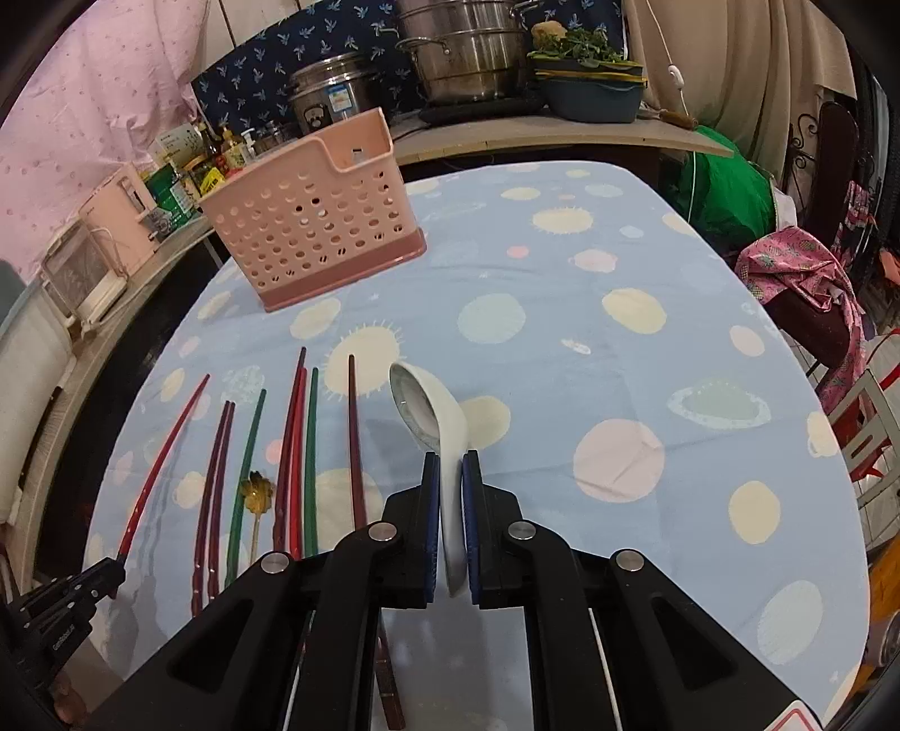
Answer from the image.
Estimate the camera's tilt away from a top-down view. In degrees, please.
Approx. 43°.
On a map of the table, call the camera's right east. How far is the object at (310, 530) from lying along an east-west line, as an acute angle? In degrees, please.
Approx. 79°.
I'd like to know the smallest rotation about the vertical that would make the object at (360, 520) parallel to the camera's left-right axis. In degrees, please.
Approx. 80°.
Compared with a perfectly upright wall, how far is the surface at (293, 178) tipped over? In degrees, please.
Approx. 0°.
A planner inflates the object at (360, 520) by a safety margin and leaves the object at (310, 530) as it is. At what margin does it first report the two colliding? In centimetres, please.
Approx. 2.3 cm.
